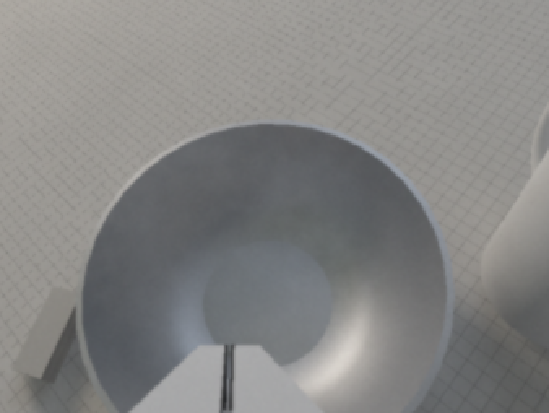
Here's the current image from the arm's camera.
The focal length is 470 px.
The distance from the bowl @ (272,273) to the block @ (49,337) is 12.7 cm.
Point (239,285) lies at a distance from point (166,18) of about 26.0 cm.
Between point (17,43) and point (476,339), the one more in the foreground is point (476,339).
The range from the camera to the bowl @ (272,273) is 27.3 cm.
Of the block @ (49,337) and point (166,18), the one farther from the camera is point (166,18).
